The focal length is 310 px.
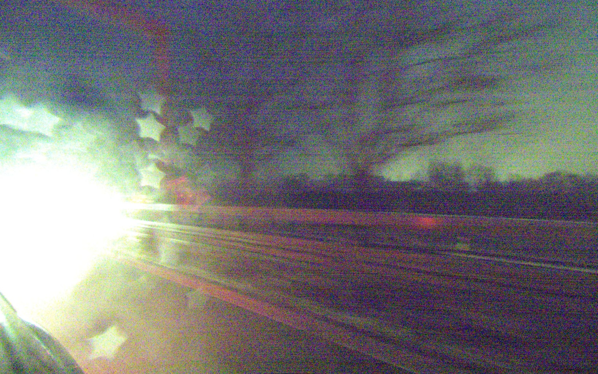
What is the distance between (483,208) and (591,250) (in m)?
0.87

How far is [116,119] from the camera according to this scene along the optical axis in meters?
23.6

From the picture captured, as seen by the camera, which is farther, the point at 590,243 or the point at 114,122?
the point at 114,122

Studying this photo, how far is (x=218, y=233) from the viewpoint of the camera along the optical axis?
27616 millimetres

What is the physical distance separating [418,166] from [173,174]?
10.4m

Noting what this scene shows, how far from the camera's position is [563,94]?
7.74 metres

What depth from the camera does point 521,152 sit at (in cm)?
1003

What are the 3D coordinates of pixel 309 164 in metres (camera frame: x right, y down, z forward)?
(0.68, -0.93, 13.63)

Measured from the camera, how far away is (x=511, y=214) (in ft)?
10.1

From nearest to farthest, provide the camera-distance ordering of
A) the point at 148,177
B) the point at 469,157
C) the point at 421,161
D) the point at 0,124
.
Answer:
the point at 148,177 → the point at 469,157 → the point at 421,161 → the point at 0,124

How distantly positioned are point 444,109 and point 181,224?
6.81m

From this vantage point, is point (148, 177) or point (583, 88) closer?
point (583, 88)

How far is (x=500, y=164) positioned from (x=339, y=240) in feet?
53.1

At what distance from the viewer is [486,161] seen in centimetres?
1206

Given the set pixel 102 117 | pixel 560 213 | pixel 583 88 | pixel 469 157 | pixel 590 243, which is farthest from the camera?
pixel 102 117

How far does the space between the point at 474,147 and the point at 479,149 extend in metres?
0.22

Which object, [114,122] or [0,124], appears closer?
[114,122]

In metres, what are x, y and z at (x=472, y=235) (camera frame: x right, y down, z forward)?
(1.86, 0.50, 3.25)

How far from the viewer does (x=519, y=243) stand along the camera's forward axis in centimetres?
303

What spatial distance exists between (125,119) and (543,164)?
75.2 ft

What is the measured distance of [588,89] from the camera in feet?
24.9

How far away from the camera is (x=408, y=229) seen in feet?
12.0

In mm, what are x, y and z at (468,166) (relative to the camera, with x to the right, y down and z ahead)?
(6988, -739, 12461)
